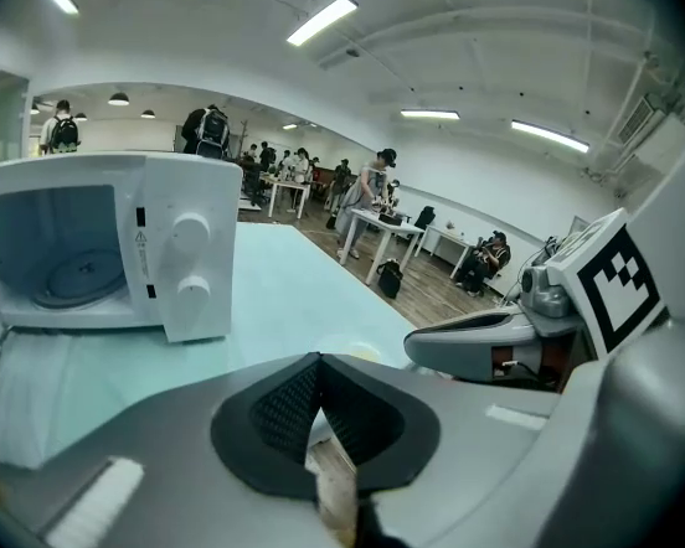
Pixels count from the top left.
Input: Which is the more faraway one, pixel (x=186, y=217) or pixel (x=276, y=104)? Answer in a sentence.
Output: The more distant is pixel (x=276, y=104).
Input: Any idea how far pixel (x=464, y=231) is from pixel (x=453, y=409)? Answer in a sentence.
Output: The distance is about 503.4 cm.
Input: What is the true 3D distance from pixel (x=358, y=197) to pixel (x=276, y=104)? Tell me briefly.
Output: Just about 260.1 cm.
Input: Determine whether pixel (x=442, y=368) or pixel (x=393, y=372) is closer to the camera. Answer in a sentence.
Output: Pixel (x=393, y=372) is nearer the lens.
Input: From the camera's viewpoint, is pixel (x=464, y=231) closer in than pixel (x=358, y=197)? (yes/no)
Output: No.
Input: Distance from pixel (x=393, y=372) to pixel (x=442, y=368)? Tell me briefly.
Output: Somewhere around 7.3 cm.
